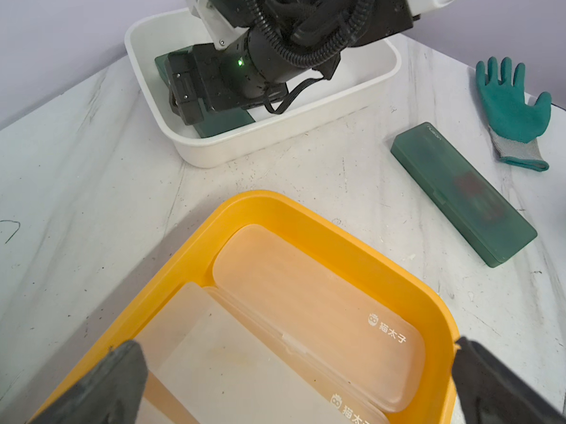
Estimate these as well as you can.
horizontal and vertical gripper correction for the yellow tray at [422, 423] (millimetres; count right and up as positive):
+92, -188
the yellow tray ahead of fingertips along the tool axis (millimetres):
82
